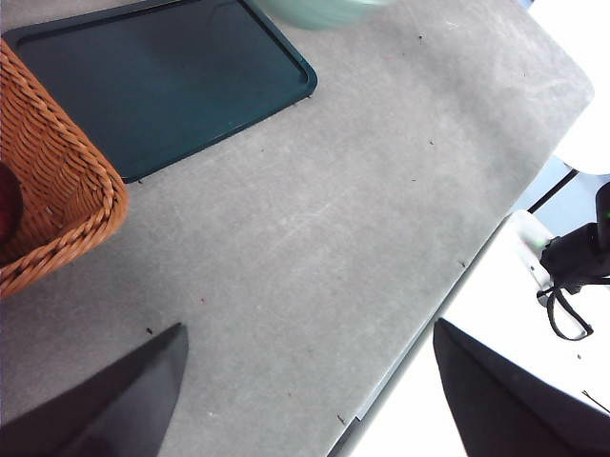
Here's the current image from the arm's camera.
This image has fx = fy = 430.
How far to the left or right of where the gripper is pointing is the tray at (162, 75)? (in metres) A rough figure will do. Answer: 0.14 m to the left
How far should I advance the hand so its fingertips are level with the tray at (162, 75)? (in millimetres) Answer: approx. 326 mm
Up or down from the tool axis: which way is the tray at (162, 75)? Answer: up
